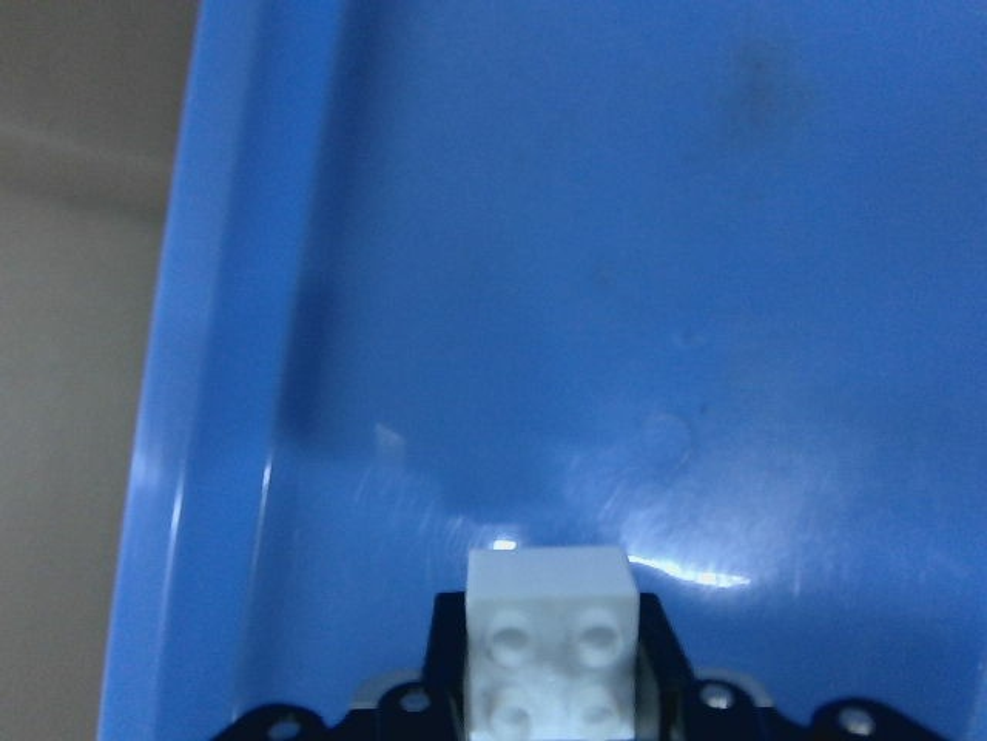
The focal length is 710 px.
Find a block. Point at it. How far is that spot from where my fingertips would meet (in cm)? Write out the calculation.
Where the fingertips would meet: at (552, 629), depth ~ 16.0 cm
Block: at (549, 610), depth ~ 12.9 cm
Ahead = object depth - fingertip depth = 12.9 - 16.0 = -3.1 cm
Right of the fingertips ~ -0.3 cm
Down from the fingertips ~ -1.5 cm
Straight-line distance = sqrt(ahead**2 + right**2 + down**2) = sqrt((-3.1)**2 + (-0.3)**2 + (-1.5)**2) = 3.5 cm
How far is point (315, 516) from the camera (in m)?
0.192
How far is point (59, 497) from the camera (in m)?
0.191
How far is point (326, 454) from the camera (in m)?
0.190
